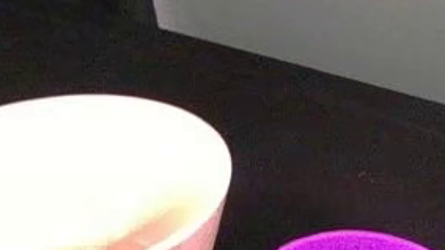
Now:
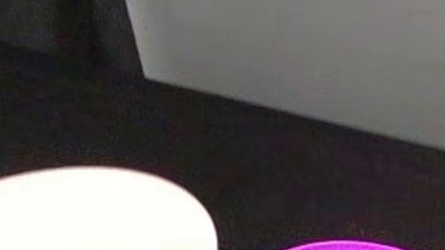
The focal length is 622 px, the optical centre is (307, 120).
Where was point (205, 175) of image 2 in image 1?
[217, 121]
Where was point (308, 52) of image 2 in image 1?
[324, 15]
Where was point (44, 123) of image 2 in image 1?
[61, 66]
